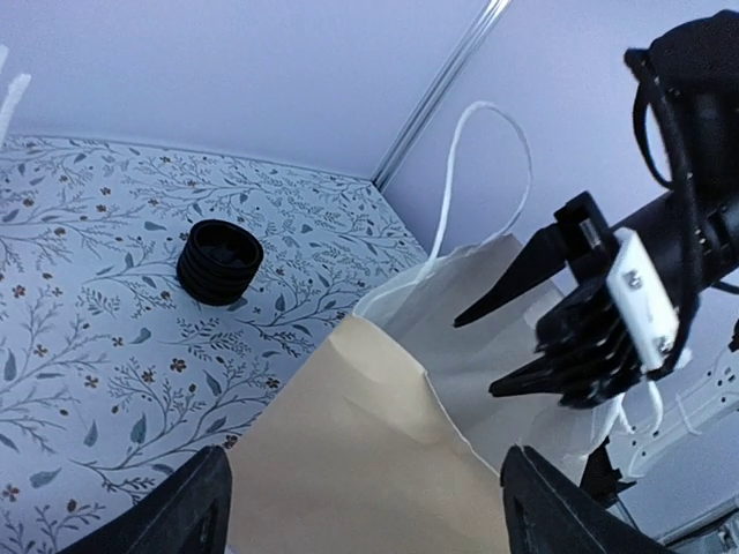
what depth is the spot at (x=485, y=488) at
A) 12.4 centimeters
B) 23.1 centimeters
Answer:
A)
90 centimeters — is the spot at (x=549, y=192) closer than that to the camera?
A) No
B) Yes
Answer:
B)
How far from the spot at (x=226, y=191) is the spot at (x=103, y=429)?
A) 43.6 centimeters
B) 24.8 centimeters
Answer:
A)
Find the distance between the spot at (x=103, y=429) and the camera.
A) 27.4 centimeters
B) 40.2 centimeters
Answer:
A)
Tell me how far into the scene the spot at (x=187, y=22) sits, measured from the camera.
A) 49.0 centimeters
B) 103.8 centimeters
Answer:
A)
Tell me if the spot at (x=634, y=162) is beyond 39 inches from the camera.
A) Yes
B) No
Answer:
B)
